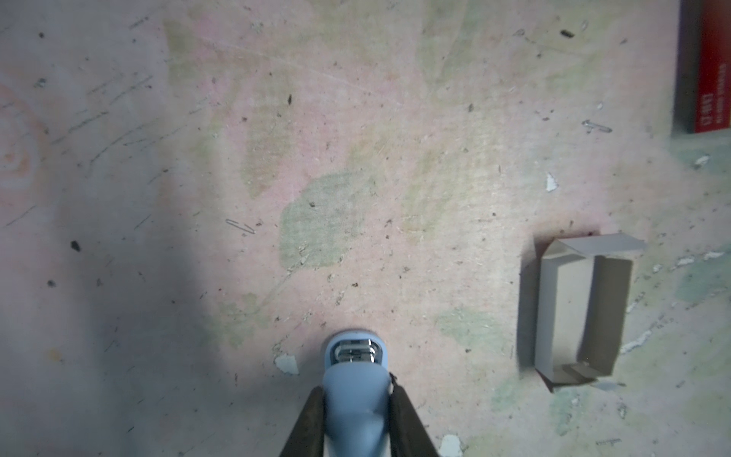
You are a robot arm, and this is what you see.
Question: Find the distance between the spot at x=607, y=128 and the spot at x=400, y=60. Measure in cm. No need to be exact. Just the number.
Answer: 9

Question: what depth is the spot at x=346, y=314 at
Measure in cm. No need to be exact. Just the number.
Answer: 12

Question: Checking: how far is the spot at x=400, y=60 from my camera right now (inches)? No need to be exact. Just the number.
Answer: 4

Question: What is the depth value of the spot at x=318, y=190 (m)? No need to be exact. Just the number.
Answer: 0.11

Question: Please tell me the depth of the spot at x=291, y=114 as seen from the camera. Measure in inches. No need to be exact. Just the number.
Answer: 4

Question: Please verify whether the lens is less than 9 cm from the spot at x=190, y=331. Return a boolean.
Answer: false

